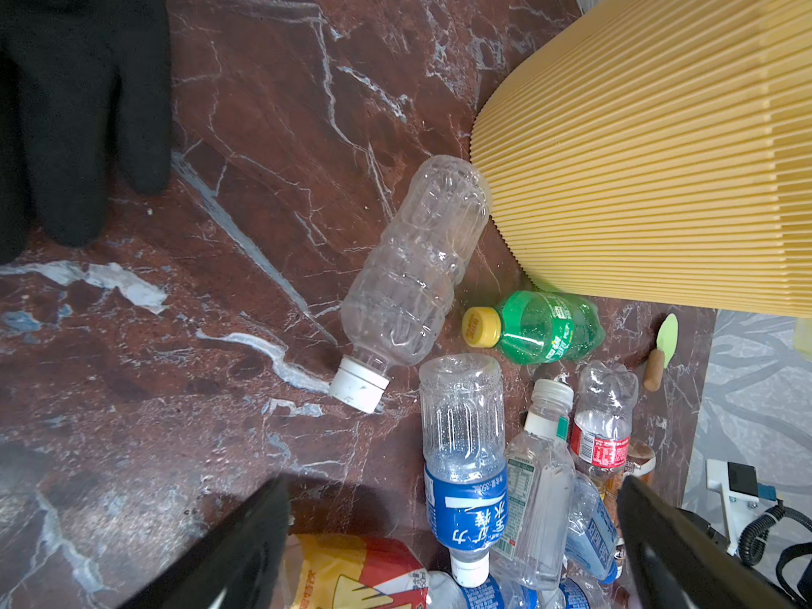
**In the camera image, which side of the green bottle at 543,326, left or right, is the one nearer the gripper?**
left

**If the black glove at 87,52 were slid left in the camera's view with the gripper held still, would the two get closer?**
no

**Which way would you flick the black glove, left or right from the camera's view, to widen its gap to the white cap at 358,387?**
left

**If you listed the objects in the order a Hebrew reader scans a line, which comes first, the white cap at 358,387 or the green bottle at 543,326?**
the green bottle

**Does reaching the black glove with the camera take a longer move than reaching the green bottle at 543,326?**
no

**Which would a lidar pulse from the camera bounce back from sooner: the green bottle at 543,326 or the black glove?**
the black glove

